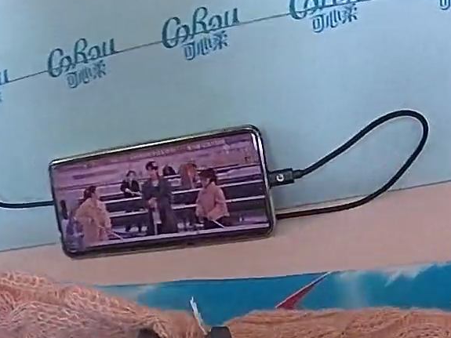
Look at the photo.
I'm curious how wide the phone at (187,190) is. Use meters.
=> 0.072 m
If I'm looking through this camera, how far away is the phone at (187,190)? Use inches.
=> 15.8 in
